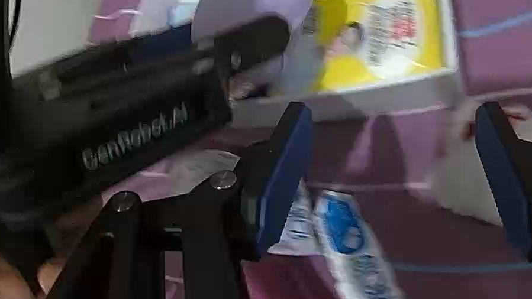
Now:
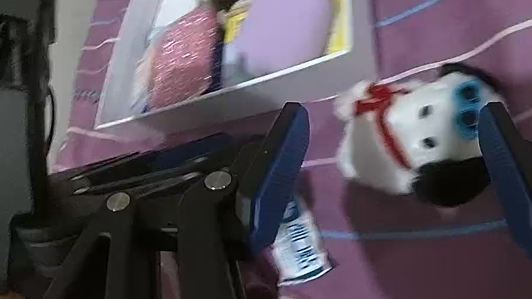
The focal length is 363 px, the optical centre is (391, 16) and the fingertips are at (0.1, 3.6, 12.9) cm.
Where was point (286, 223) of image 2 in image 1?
[350, 254]
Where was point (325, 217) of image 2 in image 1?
[400, 250]
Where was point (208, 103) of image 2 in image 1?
[255, 110]
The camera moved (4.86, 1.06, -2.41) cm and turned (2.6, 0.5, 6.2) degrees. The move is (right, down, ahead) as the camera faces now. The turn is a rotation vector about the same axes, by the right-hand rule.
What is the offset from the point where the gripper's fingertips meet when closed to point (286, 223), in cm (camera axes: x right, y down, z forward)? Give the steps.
In image 1: (350, 254)
Lens distortion: too large to triangulate
Depth by eye ~ 16.4 cm
Right of the camera ~ -5.6 cm
Down from the camera ~ 11.0 cm
Offset = (right, down, depth) - fingertips = (-5.6, 11.0, 16.4) - (0.1, 3.6, 12.9) = (-5.7, 7.4, 3.5) cm
If I closed now, would that point be between the fingertips? no
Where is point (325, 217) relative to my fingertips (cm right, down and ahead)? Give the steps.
In image 1: (400, 250)
Lens distortion: too large to triangulate
Depth by eye ~ 16.0 cm
Right of the camera ~ -3.3 cm
Down from the camera ~ 10.1 cm
Offset = (right, down, depth) - fingertips = (-3.3, 10.1, 16.0) - (0.1, 3.6, 12.9) = (-3.4, 6.5, 3.1) cm
If I closed now, would that point be between the fingertips? no
